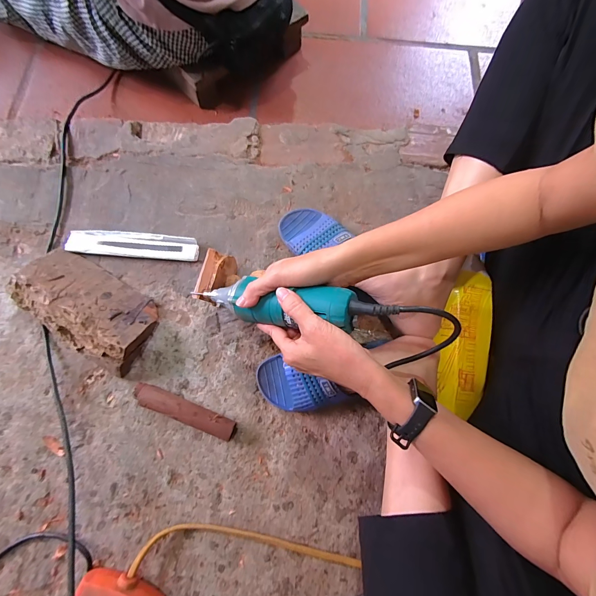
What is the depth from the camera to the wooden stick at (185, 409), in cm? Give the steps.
Opposite edges: (134, 389), (235, 432)
Real size across the view ≈ 15.9 cm
Size in pixels = sqrt((235 - 134)^2 + (432 - 389)^2) = 110 px
Focal length ≈ 310 px
Depth = focal length * real size / size in pixels = 310 * 15.9 / 110 = 44.8 cm
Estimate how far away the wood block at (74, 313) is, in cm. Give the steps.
Opposite edges: (17, 271), (142, 349)
Real size across the view ≈ 22.4 cm
Size in pixels = sqrt((142 - 17)^2 + (349 - 271)^2) = 147 px
Depth = focal length * real size / size in pixels = 310 * 22.4 / 147 = 47.2 cm
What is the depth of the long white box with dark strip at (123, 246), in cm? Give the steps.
Opposite edges: (66, 239), (199, 250)
Real size across the view ≈ 22.3 cm
Size in pixels = sqrt((199 - 66)^2 + (250 - 239)^2) = 133 px
Depth = focal length * real size / size in pixels = 310 * 22.3 / 133 = 52.0 cm
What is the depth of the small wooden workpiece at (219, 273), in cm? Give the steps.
Opposite edges: (231, 255), (212, 304)
Real size across the view ≈ 7.6 cm
Size in pixels = sqrt((231 - 212)^2 + (304 - 255)^2) = 53 px
Depth = focal length * real size / size in pixels = 310 * 7.6 / 53 = 44.5 cm
